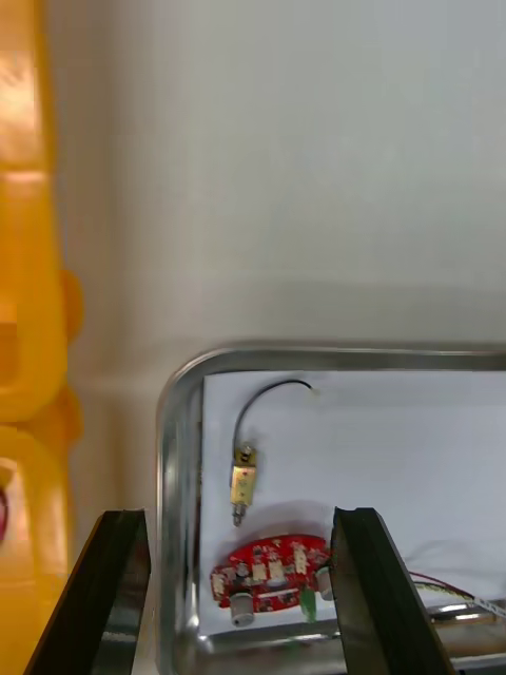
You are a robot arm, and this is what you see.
Question: Give the depth of the circuit board near (268, 575) relative to the camera. (Unit: centimetres) Tell me briefly.
Answer: Approximately 27.2 cm.

Question: Which is the closer of the two, the spot at pixel (473, 380) or the spot at pixel (164, 22)? Tell me briefly.
Answer: The spot at pixel (164, 22).

Question: Would you say the spot at pixel (56, 331) sits under 10 cm away from the camera? Answer yes or no.
Answer: No

